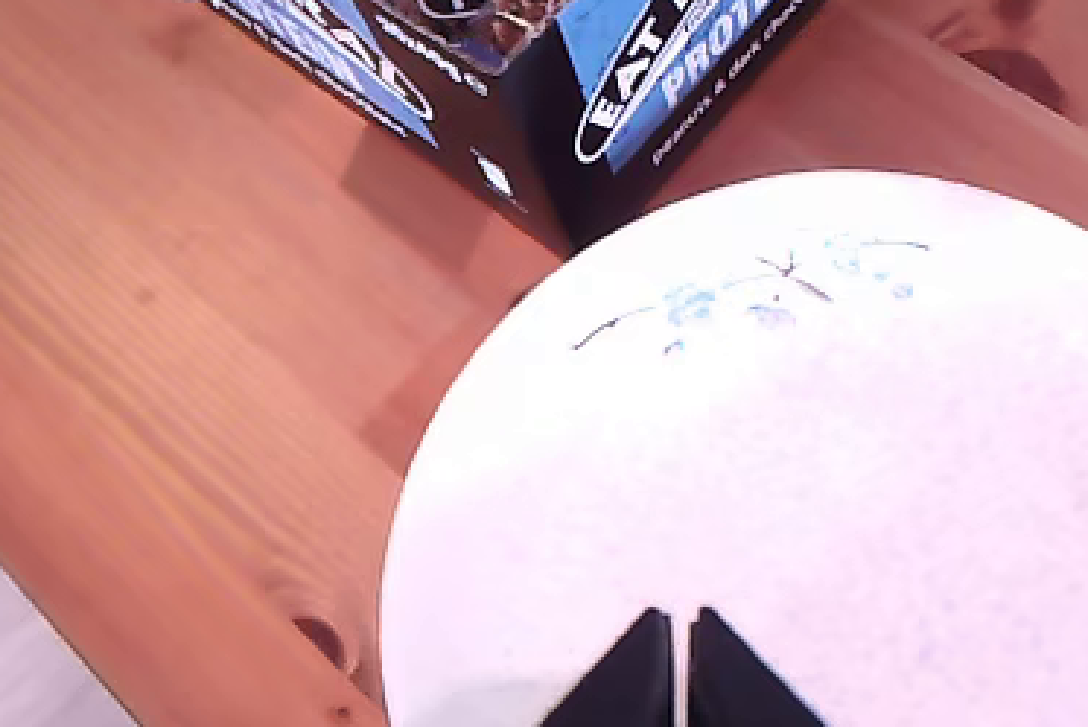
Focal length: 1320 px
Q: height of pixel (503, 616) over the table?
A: 1.7 cm
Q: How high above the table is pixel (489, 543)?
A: 2.2 cm
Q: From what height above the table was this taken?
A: 30.6 cm
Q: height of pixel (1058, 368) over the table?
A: 1.5 cm
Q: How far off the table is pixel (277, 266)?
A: 0.0 cm
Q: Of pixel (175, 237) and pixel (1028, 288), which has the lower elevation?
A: pixel (175, 237)
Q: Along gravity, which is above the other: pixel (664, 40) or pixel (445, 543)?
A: pixel (664, 40)
